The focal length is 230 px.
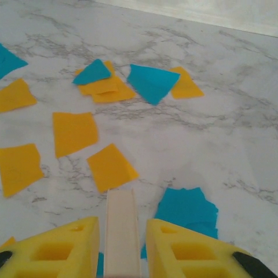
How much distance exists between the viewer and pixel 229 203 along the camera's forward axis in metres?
0.279

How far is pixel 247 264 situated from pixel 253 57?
462 millimetres

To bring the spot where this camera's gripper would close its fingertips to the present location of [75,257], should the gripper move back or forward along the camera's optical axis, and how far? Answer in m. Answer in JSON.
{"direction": "back", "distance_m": 0.033}

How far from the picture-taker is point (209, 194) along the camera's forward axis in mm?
280

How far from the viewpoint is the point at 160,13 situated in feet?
1.495

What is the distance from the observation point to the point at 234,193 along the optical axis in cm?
28.8

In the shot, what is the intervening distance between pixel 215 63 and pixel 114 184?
0.286 meters

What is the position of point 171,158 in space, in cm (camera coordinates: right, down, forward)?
(4.1, 2.5, 29.5)

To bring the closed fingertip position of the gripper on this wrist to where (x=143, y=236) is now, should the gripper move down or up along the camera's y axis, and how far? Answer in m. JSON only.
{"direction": "down", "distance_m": 0.066}

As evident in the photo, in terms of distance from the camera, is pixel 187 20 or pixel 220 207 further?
pixel 187 20

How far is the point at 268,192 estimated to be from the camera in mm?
298

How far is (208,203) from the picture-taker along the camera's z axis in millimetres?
271

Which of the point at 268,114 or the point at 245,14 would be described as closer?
the point at 268,114

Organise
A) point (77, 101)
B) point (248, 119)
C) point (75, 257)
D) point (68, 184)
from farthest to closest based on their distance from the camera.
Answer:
point (248, 119)
point (77, 101)
point (68, 184)
point (75, 257)

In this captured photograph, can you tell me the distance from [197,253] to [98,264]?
7.09 inches

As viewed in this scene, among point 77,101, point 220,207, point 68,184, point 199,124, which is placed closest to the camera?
point 68,184

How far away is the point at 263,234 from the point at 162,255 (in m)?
0.258

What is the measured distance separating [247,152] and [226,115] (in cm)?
6.3

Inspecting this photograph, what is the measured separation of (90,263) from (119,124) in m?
0.242

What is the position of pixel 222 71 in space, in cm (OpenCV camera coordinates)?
(14.3, -11.6, 40.2)

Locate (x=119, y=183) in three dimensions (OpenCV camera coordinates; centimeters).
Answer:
(-2.4, 5.2, 26.4)

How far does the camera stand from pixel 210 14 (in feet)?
1.488

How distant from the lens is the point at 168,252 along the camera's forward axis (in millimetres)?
64

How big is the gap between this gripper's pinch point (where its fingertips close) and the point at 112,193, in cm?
1.7

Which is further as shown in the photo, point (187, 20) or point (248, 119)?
point (187, 20)

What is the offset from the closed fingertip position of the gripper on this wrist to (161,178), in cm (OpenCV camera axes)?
(3.3, 1.1, 18.6)

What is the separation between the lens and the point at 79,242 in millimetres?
67
